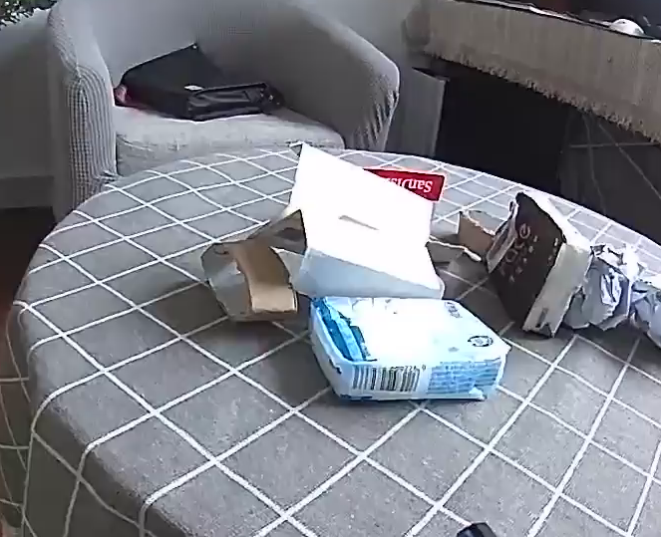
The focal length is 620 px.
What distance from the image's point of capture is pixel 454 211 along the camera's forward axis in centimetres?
46.0

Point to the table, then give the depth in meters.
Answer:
(305, 490), 0.188 meters

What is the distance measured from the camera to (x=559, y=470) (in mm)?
215

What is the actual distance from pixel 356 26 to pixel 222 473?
5.870ft

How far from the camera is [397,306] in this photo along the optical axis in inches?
10.75

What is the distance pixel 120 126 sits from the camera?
45.56 inches

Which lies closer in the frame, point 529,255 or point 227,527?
point 227,527

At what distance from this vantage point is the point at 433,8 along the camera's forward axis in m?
1.733

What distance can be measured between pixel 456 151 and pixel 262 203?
1.423 meters

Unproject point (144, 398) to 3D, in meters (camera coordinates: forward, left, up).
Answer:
(0.217, 0.069, -0.048)

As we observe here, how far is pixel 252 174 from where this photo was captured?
466 mm

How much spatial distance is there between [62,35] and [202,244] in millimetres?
925

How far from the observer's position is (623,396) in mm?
270

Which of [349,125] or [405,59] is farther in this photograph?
[405,59]

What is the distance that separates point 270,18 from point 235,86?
26.4 cm

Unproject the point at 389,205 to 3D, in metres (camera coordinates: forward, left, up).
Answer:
(0.299, -0.029, 0.031)

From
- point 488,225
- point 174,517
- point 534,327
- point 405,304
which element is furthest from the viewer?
point 488,225

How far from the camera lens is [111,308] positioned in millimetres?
270
